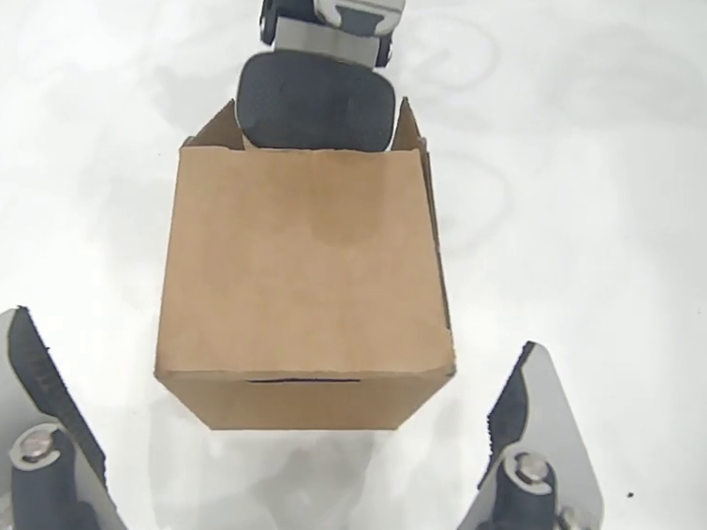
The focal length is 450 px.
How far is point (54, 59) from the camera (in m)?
0.29
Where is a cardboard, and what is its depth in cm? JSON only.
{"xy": [302, 310], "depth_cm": 12.6}
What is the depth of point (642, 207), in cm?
24.0
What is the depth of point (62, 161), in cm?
25.2
